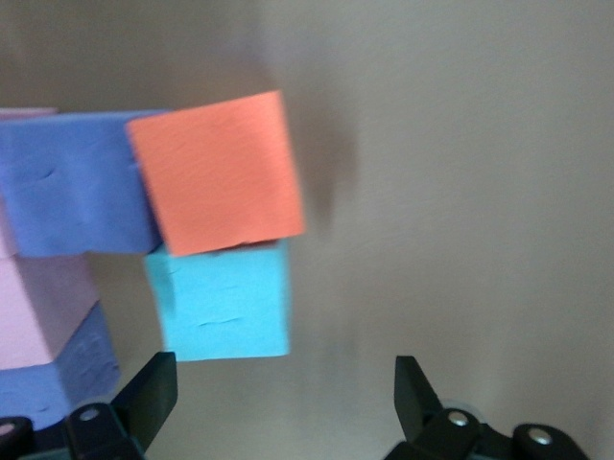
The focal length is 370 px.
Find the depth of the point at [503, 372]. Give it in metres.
Approx. 0.266 m
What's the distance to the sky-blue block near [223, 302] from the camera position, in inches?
Approx. 6.9 in
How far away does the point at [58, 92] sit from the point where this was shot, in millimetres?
Approx. 194 mm
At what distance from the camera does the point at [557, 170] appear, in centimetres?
Approx. 21.5 cm
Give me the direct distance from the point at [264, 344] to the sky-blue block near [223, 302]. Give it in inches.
Approx. 1.2 in
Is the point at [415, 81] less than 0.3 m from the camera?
Yep
